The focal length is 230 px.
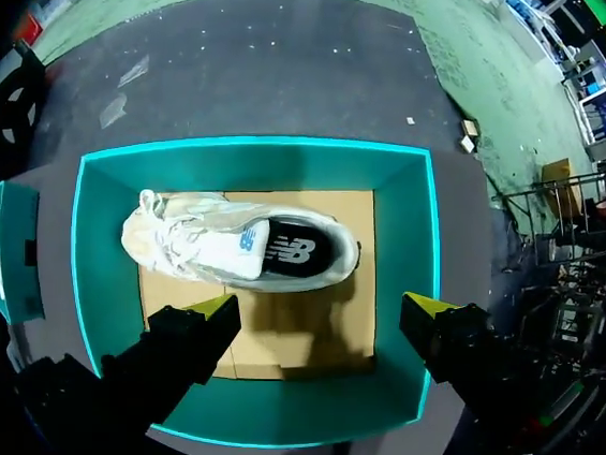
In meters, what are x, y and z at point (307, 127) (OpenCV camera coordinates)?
(0.017, -0.531, 1.127)

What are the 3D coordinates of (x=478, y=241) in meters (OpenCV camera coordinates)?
(0.332, 0.033, 0.338)

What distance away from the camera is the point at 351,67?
46.76 inches

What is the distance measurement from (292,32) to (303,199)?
1403 mm

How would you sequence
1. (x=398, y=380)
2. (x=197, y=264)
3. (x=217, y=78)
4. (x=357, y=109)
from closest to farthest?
(x=197, y=264) → (x=398, y=380) → (x=217, y=78) → (x=357, y=109)

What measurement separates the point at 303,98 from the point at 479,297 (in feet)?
4.051

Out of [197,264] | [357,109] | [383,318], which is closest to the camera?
[197,264]

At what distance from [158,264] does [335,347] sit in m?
0.255

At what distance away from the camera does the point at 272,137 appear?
0.172 meters

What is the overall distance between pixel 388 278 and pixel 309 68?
4.479 ft

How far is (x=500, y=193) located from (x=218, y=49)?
216.7 centimetres

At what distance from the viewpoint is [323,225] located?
0.712 feet

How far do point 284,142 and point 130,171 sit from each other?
18.4cm

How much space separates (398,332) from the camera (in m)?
0.236

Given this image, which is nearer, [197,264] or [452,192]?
[197,264]

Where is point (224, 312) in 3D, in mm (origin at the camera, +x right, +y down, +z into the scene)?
(-38, 41, 99)

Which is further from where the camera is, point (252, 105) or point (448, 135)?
point (448, 135)

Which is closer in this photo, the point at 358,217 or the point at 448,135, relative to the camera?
the point at 358,217

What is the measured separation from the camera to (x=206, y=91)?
979 millimetres

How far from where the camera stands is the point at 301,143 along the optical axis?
0.567ft

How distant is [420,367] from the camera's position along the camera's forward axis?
0.178 m

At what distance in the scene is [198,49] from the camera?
81.9cm

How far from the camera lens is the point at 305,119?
1128 millimetres
